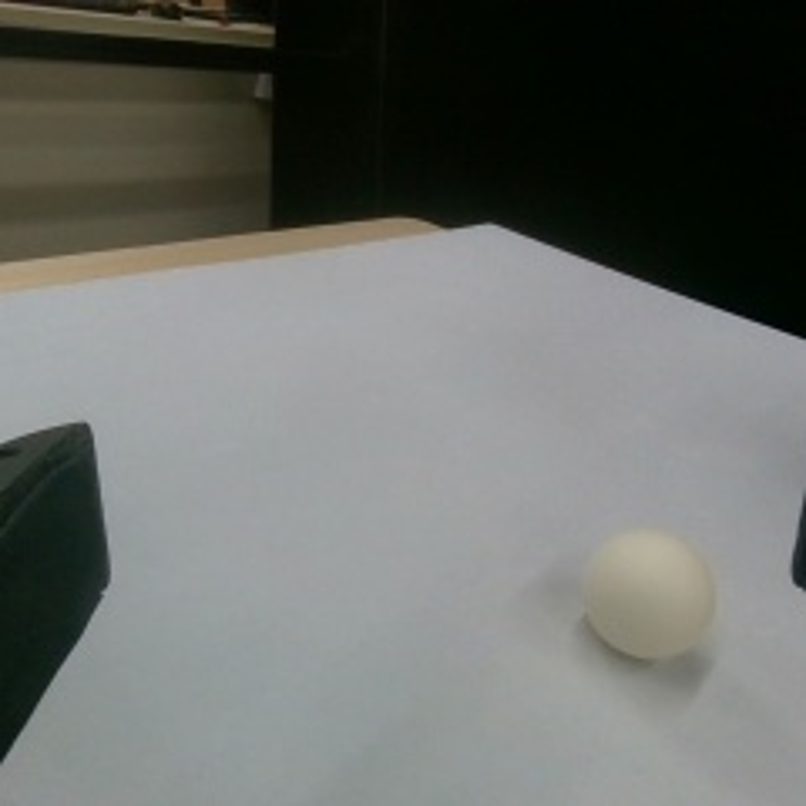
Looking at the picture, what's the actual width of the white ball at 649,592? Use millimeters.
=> ~37 mm
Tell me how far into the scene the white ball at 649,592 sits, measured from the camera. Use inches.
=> ~8.5 in
